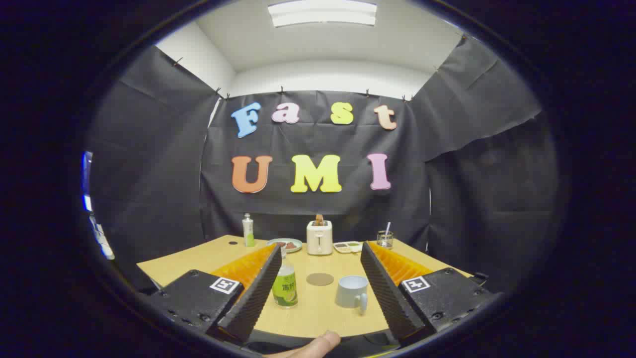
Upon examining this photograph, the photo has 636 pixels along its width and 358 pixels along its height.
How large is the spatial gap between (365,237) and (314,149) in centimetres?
78.4

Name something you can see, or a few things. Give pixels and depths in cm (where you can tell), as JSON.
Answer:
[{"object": "straw", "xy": [388, 226], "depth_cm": 81.5}, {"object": "round brown coaster", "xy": [319, 279], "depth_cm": 44.7}, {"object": "small juice bottle", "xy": [285, 285], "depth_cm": 27.0}, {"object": "white toaster", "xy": [319, 237], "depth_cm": 69.8}, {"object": "pale blue-grey cup", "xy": [352, 291], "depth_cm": 28.0}, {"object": "plate", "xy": [285, 244]}]

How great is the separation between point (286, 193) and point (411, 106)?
1.412m

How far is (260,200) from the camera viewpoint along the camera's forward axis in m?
1.005

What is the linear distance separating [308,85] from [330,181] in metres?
1.082

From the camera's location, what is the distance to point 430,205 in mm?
1024

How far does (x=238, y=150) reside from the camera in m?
1.066

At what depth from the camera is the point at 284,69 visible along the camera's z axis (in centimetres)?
128.9

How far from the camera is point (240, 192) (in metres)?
1.006

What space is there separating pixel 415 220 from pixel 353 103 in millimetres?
1198

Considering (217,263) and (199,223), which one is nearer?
(217,263)

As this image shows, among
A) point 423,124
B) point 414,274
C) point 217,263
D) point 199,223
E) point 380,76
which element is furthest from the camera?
point 380,76

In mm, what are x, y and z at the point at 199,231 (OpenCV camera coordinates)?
(-898, 413, 857)

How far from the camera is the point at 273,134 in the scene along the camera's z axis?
3.631 feet

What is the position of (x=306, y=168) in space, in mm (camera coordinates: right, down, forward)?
(-109, -108, 1074)

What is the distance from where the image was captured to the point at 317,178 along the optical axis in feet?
3.484

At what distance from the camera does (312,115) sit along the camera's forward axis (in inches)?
45.45

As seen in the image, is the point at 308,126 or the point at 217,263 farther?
the point at 308,126
